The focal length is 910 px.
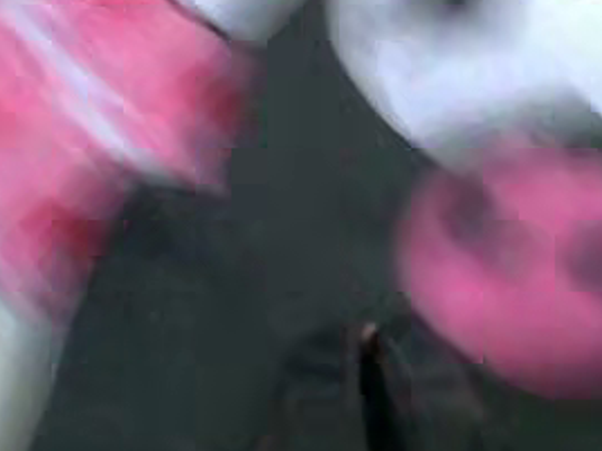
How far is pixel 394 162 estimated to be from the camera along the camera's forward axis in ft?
0.455

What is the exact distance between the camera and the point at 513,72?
0.138 m

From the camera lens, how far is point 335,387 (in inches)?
3.33

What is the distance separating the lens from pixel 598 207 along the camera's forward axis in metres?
0.127

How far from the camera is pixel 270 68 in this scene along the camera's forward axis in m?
0.149

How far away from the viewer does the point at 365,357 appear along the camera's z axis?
9.2cm

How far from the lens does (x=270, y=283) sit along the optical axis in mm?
135

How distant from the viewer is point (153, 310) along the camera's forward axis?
0.141 m

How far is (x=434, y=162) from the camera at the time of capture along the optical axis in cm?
13.7
